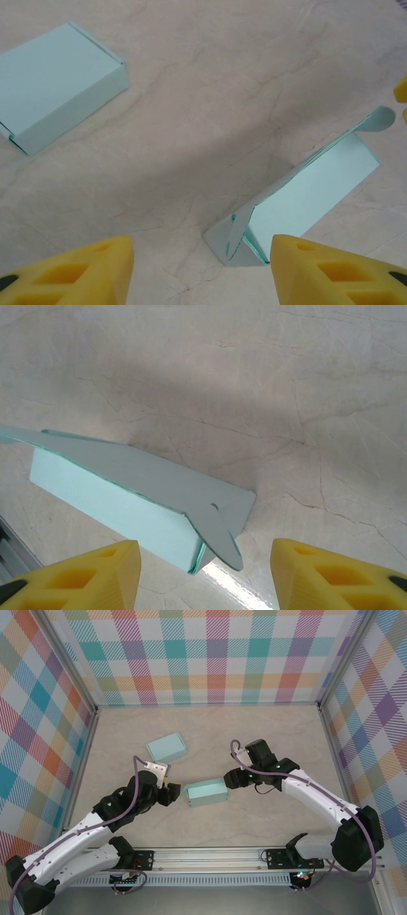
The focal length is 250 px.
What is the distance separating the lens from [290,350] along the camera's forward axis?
227mm

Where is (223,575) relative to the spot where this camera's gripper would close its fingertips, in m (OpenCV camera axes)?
(0.020, 0.072, 0.135)

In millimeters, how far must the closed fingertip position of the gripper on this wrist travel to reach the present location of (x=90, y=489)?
102

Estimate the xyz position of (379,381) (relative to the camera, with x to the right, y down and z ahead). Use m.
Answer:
(0.144, -0.062, 0.198)

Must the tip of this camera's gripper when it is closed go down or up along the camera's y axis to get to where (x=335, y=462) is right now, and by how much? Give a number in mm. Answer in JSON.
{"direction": "up", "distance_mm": 31}

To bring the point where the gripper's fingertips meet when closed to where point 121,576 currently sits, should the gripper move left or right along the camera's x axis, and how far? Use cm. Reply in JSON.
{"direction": "left", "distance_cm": 2.5}

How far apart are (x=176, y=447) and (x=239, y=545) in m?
0.114

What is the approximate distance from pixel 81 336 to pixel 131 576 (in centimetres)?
35.1

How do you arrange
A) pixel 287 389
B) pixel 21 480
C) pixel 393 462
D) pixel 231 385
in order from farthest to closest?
pixel 21 480
pixel 231 385
pixel 287 389
pixel 393 462

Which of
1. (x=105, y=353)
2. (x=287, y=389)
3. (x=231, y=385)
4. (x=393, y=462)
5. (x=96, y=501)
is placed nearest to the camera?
(x=96, y=501)

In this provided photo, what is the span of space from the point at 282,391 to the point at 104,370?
219 millimetres

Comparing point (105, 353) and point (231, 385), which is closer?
point (231, 385)

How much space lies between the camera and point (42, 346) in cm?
36.2

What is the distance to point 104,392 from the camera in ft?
1.008

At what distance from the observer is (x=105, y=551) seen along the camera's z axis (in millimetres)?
81

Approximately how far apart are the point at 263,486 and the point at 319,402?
8.7 cm

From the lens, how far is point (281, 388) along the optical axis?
227 millimetres

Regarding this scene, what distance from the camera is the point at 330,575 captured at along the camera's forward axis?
71 millimetres

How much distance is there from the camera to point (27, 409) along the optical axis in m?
0.360

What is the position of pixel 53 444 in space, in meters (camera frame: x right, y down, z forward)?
(-0.094, -0.009, 0.158)

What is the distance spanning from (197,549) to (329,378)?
0.180 meters

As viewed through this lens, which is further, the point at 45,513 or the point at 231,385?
the point at 45,513

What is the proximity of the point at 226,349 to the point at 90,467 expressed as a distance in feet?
0.607

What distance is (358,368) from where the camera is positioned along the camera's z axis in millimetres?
205

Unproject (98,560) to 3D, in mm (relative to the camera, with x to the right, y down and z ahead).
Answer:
(-30, 30, 74)

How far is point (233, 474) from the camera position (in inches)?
9.26

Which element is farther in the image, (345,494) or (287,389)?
(287,389)
